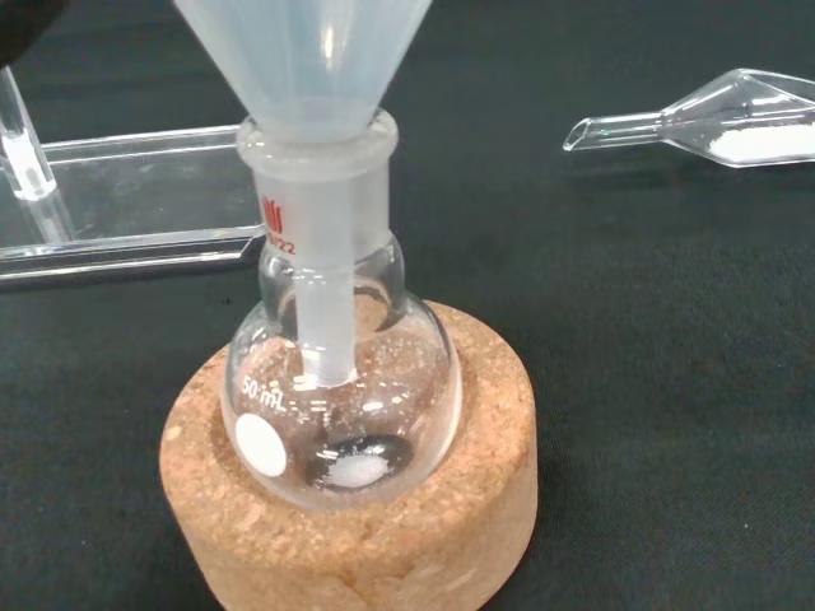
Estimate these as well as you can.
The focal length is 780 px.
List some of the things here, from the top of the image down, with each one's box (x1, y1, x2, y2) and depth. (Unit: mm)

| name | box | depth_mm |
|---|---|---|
| glass weighing funnel | [176, 0, 461, 509] | 142 |
| clear acrylic stand | [0, 67, 264, 288] | 301 |
| translucent plastic funnel | [564, 69, 815, 168] | 284 |
| white powder | [709, 125, 815, 163] | 285 |
| glass round-bottom flask | [222, 239, 461, 509] | 142 |
| cork ring stand | [160, 306, 537, 611] | 138 |
| white powder | [327, 454, 388, 489] | 141 |

